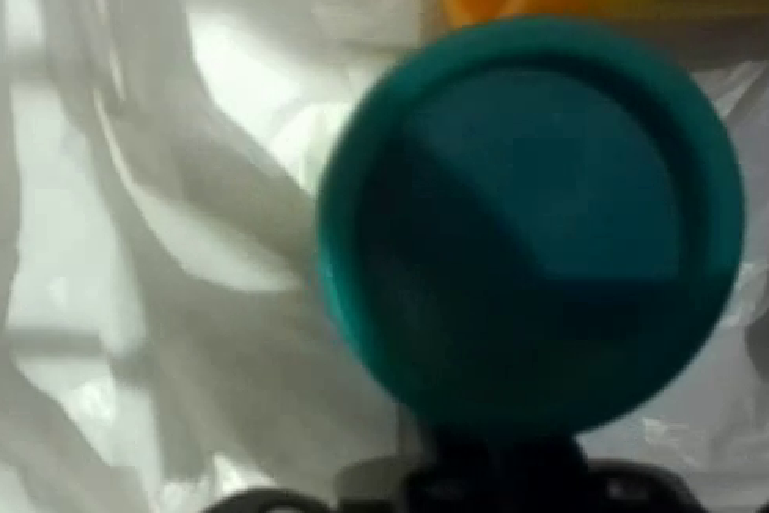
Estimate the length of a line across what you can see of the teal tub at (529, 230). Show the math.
Actual size ≈ 4.8 cm
Edge pixels: (316, 230), (744, 230)
Size in the image = 744 - 316 = 428 px
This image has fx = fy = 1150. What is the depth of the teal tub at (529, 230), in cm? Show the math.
Depth = focal length × actual size / size in the image = 1150 × 4.8 / 428 = 12.9 cm
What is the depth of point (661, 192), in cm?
13.1
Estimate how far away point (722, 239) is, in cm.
12.9
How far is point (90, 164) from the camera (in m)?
0.147
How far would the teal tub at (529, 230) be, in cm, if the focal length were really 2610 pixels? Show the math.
Depth = focal length × actual size / size in the image = 2610 × 4.8 / 428 = 29.3 cm
